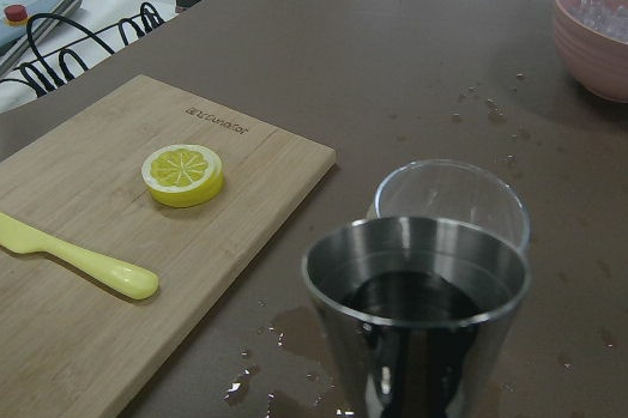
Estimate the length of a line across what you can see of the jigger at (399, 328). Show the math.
True size ~ 4.8 cm
Opposite edges: (324, 328), (507, 328)
Apparent size = 507 - 324 = 183 px
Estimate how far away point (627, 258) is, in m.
0.464
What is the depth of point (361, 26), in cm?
73.6
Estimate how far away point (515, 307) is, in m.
0.144
